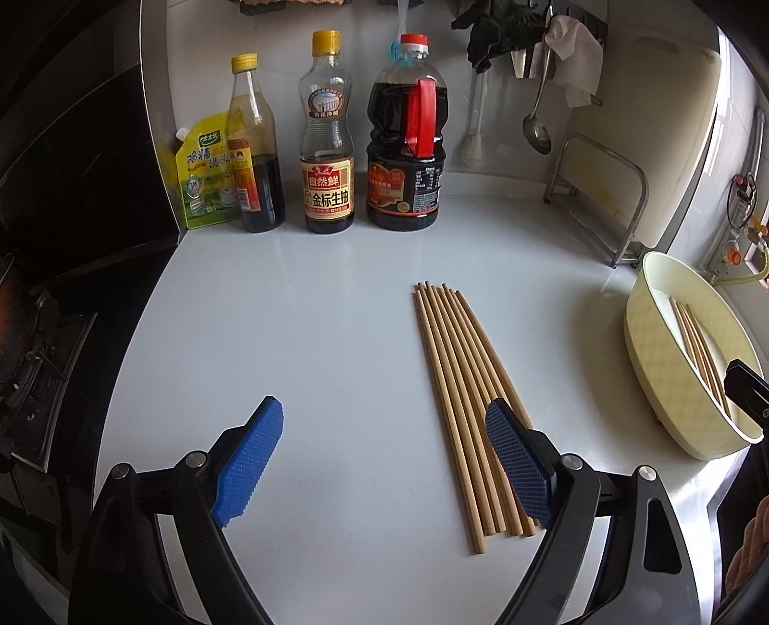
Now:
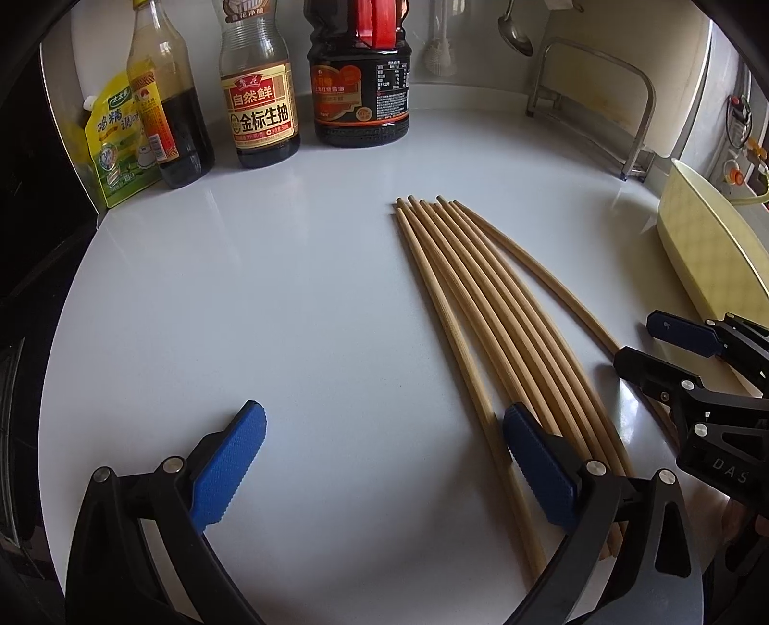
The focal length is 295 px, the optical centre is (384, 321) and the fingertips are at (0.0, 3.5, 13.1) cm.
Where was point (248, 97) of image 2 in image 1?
[321, 181]
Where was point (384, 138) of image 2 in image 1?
[417, 226]
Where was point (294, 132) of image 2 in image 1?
[350, 212]
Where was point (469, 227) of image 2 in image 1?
[460, 313]
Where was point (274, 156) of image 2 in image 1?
[333, 227]
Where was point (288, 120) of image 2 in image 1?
[347, 203]
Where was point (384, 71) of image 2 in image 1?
[421, 176]
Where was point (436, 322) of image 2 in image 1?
[434, 386]
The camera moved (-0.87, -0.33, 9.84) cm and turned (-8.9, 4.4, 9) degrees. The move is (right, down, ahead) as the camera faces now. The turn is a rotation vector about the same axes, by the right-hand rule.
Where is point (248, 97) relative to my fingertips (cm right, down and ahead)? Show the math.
In image 1: (321, 181)
Lens distortion: too large to triangulate
Depth ≈ 17.4 cm
Right of the camera ≈ -11.4 cm
Down from the camera ≈ -18.8 cm
Offset = (right, down, depth) - fingertips = (-11.4, -18.8, 17.4) - (0.0, 3.5, 13.1) = (-11.4, -22.3, 4.3) cm
Between the fingers? no
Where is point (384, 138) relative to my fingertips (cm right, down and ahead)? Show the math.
In image 1: (417, 226)
Lens distortion: too large to triangulate
Depth ≈ 25.1 cm
Right of the camera ≈ 0.0 cm
Down from the camera ≈ -18.1 cm
Offset = (right, down, depth) - fingertips = (0.0, -18.1, 25.1) - (0.0, 3.5, 13.1) = (0.0, -21.6, 12.0) cm
Between the fingers? no
